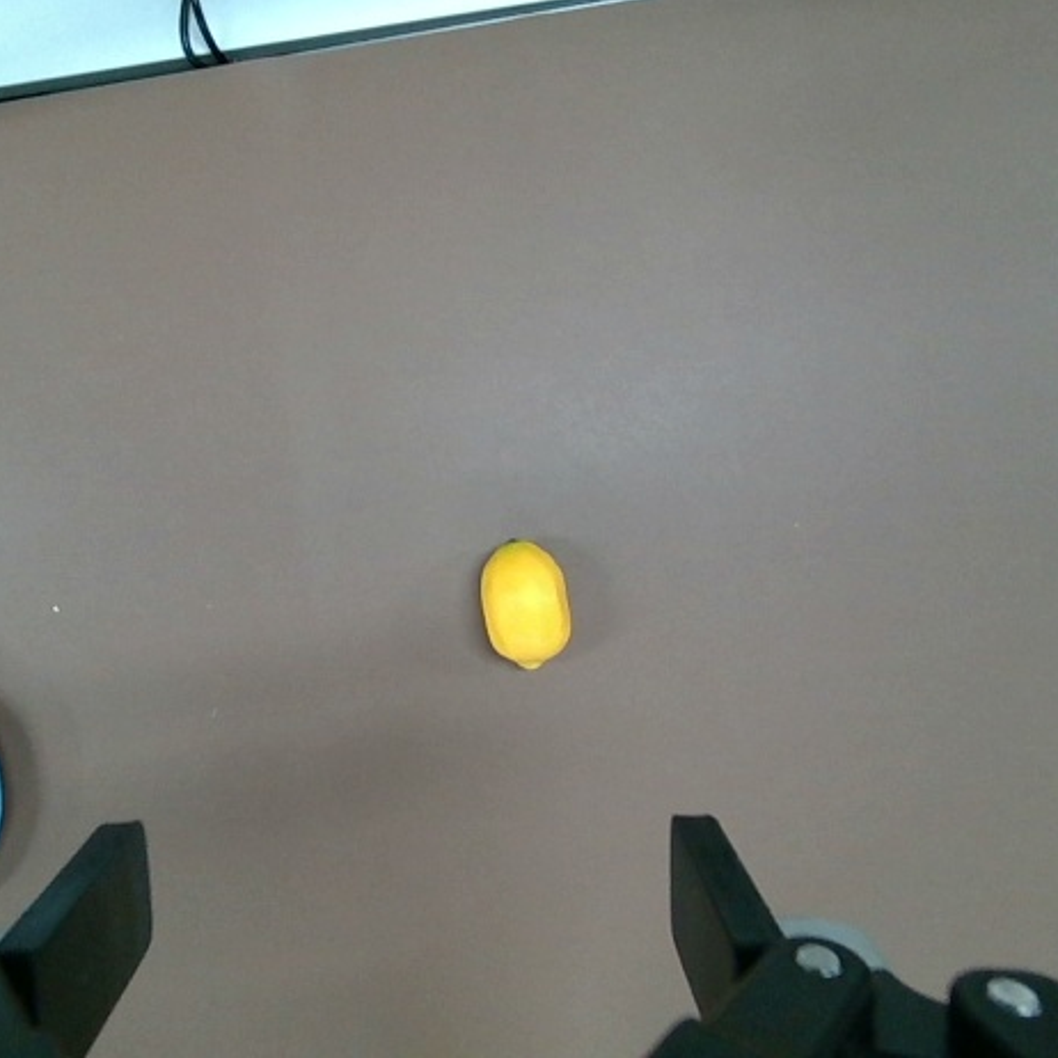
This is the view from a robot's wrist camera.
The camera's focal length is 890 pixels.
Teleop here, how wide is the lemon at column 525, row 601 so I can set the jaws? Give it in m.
About 0.059 m across.
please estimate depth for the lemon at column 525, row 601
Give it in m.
Estimated at 0.605 m.
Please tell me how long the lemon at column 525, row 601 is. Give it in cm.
I'd say 8.9 cm.
